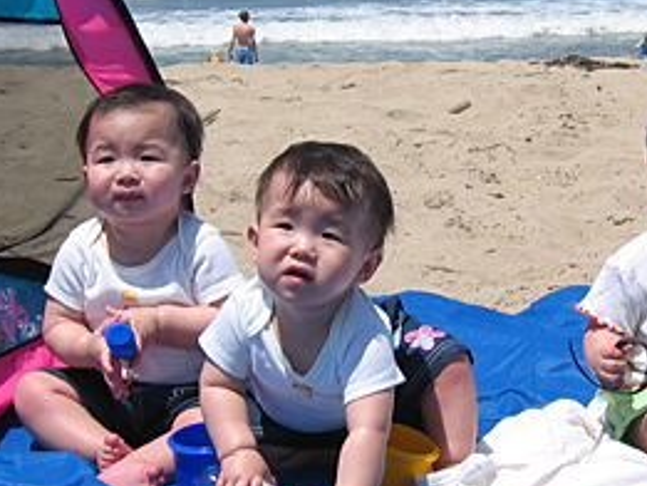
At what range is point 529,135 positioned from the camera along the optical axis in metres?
7.44

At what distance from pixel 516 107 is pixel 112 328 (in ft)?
18.1

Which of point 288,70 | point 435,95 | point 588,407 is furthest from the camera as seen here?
point 288,70

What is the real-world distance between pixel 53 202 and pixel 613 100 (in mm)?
5138

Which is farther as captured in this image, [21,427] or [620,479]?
[21,427]

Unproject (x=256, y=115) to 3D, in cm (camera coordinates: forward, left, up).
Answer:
(820, 49, 95)

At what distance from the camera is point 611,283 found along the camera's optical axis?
3.19m

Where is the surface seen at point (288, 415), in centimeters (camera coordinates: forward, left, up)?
(309, 9, -48)

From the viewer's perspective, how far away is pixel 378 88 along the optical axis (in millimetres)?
9307

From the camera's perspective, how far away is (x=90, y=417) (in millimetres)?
3464

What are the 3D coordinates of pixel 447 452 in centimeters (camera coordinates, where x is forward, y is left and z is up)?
(318, -36, -61)

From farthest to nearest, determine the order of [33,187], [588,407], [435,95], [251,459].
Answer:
[435,95] > [33,187] > [588,407] > [251,459]

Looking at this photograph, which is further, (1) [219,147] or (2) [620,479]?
(1) [219,147]

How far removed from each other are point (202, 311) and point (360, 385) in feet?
2.37

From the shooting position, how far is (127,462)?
322 centimetres

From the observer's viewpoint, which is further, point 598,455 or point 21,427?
point 21,427

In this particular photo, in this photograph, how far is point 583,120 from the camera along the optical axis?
7758 mm

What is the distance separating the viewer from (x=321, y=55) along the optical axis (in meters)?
16.6

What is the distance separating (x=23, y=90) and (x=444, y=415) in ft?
7.08

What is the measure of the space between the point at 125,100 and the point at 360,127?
4565 mm

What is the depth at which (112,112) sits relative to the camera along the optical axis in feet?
10.9

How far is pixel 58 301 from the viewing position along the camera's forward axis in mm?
3559

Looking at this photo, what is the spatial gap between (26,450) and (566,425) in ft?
5.69
